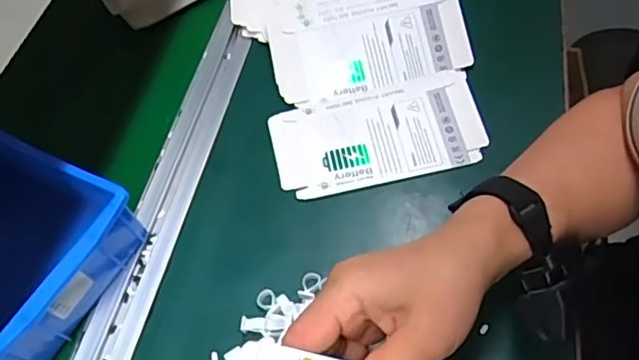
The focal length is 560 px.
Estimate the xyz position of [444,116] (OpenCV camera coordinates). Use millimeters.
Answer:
(106, -54, 466)

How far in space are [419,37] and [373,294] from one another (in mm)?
285

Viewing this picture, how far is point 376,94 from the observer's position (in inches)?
19.15

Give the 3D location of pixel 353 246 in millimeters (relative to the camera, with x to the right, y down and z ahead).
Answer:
(26, 49, 426)

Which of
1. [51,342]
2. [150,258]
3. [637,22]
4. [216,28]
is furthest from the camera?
[637,22]

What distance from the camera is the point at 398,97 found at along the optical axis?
48.0 centimetres

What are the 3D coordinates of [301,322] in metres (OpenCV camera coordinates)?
(-0.009, 0.073, 0.296)

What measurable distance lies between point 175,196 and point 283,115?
0.111 meters

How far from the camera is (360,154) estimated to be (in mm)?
461

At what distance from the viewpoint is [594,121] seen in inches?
15.13

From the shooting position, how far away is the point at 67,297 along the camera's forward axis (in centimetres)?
40.7

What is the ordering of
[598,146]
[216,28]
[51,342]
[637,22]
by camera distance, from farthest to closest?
[637,22] > [216,28] > [51,342] > [598,146]

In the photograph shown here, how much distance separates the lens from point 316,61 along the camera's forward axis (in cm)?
49.5

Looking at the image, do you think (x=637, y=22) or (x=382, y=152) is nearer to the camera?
(x=382, y=152)

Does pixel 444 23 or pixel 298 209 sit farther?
pixel 444 23

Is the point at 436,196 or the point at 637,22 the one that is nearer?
the point at 436,196

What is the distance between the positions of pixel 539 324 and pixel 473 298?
0.179 ft

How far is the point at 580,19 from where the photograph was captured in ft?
4.158

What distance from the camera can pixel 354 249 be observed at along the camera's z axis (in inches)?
16.75

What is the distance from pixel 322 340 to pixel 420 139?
0.721ft

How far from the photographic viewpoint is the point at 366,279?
0.292m

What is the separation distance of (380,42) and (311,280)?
0.223m

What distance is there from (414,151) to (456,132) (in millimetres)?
39
